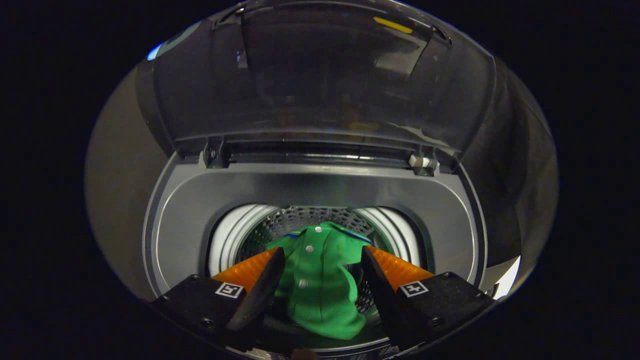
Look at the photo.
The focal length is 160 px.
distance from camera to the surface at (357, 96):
13.8cm.
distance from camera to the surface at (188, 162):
17.2cm.
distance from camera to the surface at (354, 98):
14.0cm.
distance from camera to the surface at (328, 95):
13.6cm.
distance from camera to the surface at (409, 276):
8.3cm.
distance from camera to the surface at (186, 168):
16.3cm.
